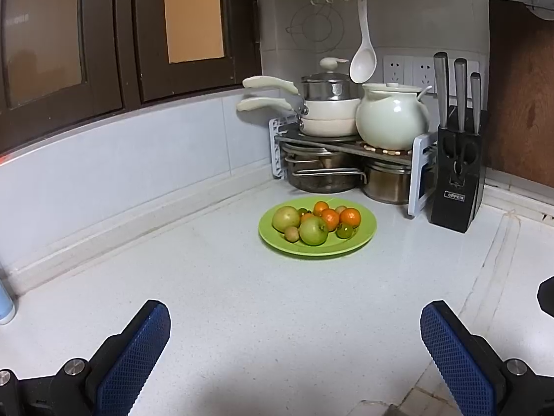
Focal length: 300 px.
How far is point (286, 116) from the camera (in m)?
0.78
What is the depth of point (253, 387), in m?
0.29
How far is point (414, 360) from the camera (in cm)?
30.5
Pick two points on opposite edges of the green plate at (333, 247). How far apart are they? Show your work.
True size ≈ 22.1 cm
Edges: (258, 226), (376, 226)
Size in pixels = 376 - 258 = 118 px
